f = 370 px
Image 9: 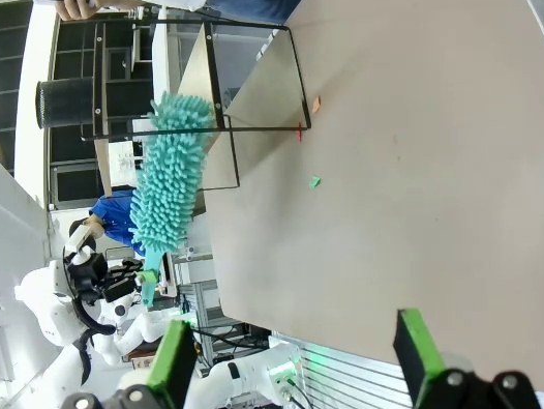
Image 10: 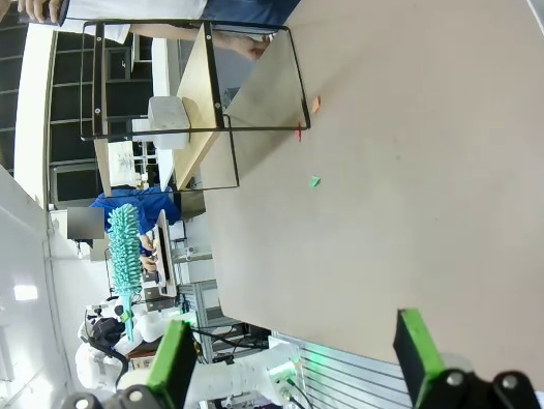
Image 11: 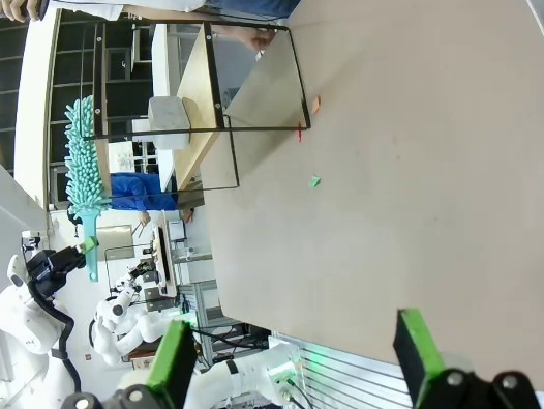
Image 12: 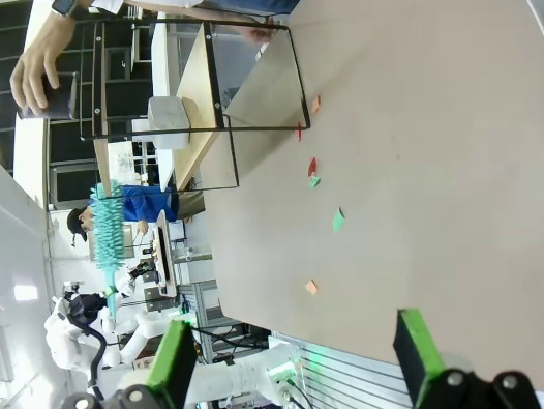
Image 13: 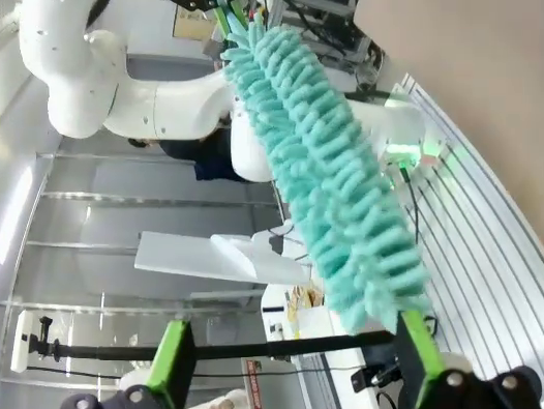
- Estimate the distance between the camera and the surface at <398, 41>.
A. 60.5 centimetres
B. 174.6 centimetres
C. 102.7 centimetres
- A. 60.5 centimetres
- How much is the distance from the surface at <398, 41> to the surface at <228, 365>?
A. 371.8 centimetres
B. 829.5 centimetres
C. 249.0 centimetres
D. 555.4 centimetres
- C. 249.0 centimetres
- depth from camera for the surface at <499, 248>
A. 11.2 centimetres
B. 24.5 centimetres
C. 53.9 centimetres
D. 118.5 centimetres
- C. 53.9 centimetres
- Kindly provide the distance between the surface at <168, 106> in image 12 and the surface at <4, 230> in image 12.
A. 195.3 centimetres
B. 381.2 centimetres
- B. 381.2 centimetres
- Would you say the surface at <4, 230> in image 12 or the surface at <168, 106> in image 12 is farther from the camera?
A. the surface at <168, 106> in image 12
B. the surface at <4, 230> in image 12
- B. the surface at <4, 230> in image 12
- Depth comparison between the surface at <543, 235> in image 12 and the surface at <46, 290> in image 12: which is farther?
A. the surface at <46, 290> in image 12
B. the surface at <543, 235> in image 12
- A. the surface at <46, 290> in image 12
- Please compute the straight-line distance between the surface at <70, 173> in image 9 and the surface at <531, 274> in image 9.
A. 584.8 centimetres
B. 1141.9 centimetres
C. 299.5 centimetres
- A. 584.8 centimetres
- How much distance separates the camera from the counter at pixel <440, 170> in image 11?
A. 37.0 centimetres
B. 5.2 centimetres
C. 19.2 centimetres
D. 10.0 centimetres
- A. 37.0 centimetres
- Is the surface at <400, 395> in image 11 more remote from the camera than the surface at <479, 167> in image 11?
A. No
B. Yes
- B. Yes
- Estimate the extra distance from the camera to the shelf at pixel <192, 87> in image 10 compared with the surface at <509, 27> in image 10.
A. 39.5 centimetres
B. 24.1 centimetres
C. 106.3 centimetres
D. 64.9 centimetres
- A. 39.5 centimetres
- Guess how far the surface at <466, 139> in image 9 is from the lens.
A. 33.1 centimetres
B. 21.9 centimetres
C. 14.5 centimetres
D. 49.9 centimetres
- A. 33.1 centimetres
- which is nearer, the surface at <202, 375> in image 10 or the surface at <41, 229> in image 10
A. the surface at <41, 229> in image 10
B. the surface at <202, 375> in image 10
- B. the surface at <202, 375> in image 10
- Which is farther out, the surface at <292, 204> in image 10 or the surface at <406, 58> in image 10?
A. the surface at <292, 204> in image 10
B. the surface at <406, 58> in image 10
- A. the surface at <292, 204> in image 10
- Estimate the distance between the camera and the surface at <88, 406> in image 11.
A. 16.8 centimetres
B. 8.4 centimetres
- B. 8.4 centimetres
